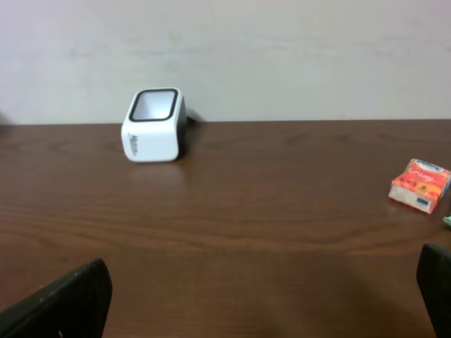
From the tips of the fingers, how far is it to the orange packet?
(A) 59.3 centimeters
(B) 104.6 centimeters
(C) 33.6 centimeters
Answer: C
